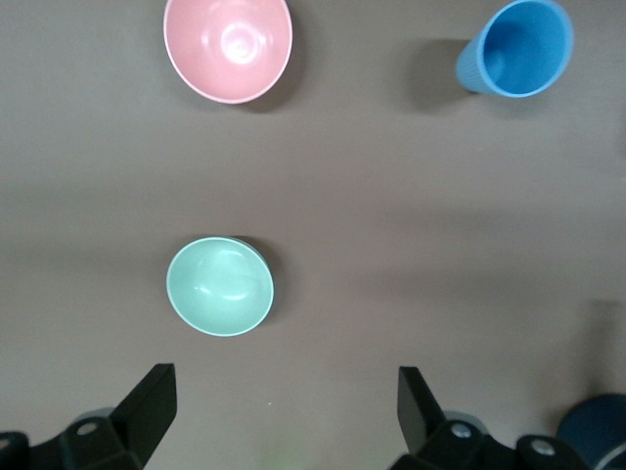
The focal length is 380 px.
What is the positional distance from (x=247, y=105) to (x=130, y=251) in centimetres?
25.6

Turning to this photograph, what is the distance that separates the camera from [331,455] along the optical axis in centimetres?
60.6

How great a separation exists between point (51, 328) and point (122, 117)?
0.333 m

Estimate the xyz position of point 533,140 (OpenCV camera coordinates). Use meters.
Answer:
(0.270, -0.119, 0.464)

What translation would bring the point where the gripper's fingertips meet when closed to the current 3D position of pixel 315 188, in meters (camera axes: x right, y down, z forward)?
(0.011, -0.121, 0.324)

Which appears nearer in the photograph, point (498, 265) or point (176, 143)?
point (176, 143)

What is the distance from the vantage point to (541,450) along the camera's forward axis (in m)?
0.093

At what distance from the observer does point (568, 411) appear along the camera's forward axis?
0.570 m

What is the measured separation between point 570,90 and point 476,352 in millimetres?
363

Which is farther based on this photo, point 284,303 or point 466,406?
point 466,406

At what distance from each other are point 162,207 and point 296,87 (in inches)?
9.15

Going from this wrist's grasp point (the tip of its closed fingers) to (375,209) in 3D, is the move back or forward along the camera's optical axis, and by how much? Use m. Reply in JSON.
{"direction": "forward", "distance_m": 0.329}

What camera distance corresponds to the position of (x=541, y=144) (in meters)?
0.465

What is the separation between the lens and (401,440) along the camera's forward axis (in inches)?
23.39

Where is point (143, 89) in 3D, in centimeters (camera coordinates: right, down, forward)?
(-21.1, -18.0, 46.0)

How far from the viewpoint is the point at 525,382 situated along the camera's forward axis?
0.558 m

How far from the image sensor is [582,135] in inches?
18.16

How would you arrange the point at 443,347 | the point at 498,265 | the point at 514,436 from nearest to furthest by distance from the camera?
the point at 498,265 → the point at 443,347 → the point at 514,436

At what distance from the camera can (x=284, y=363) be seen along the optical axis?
1.841 ft

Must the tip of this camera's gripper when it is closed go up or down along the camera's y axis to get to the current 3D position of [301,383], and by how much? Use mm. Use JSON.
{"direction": "down", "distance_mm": 161}

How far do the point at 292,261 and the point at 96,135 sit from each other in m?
0.299

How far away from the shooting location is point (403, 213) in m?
0.494

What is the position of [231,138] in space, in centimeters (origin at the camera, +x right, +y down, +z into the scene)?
(-10.5, -12.3, 47.3)

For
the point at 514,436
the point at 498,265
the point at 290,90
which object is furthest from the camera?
the point at 514,436

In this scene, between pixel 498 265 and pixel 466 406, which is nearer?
pixel 498 265

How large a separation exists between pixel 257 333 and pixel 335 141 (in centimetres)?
29.1

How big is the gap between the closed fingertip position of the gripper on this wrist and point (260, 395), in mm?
457
